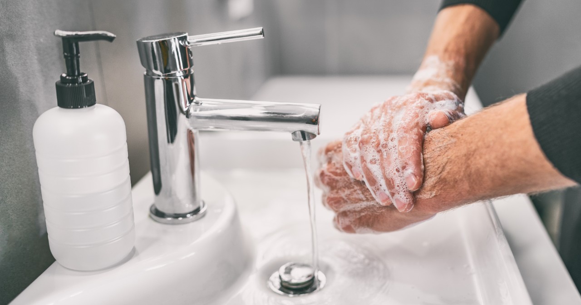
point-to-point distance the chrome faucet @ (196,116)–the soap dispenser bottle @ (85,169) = 4.7 inches
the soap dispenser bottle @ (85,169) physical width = 2.7 inches
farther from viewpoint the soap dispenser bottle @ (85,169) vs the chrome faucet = the chrome faucet
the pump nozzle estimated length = 2.3 inches
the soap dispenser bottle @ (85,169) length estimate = 7.0 inches
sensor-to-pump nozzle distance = 21.3 inches
